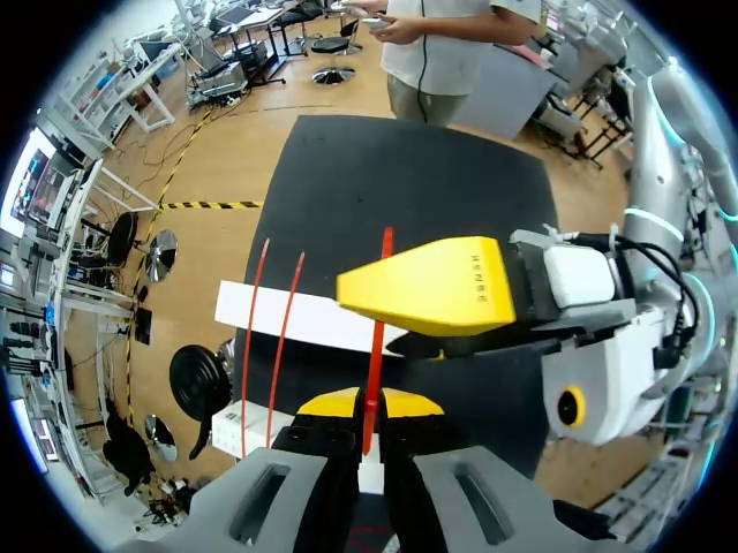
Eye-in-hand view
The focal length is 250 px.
In this image, point (308, 80) is behind point (268, 254) by roughly 1.11m.
Seen from the camera, point (487, 358) lies at a depth of 0.41m.
From the look of it, point (390, 134) is 0.49m from the camera.
As the crow flies, point (308, 80) to point (223, 119) is 0.83m.
From the viewpoint of this photo, point (223, 119) is 1.43m away.
In camera coordinates, point (208, 156) has a depth of 1.36m.
In this image, the depth of point (203, 241) is roughly 1.24m.
